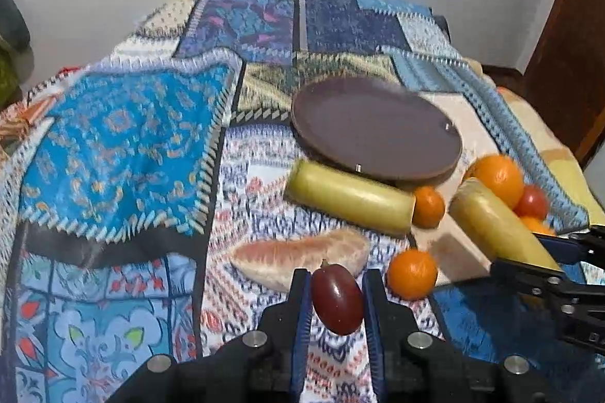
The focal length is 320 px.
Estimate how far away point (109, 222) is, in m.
0.23
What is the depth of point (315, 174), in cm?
25.9
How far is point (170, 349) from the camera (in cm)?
16.9
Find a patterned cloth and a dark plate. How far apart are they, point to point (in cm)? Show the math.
Patterned cloth: pixel (161, 155), depth ≈ 27.6 cm
Dark plate: pixel (374, 127), depth ≈ 35.5 cm
Difference across the image ≈ 21.7 cm
Depth difference = 35.5 − 27.6 = 7.9 cm
Distance = √(difference across the image² + depth difference²) = √(21.7² + 7.9²) = 23.1 cm
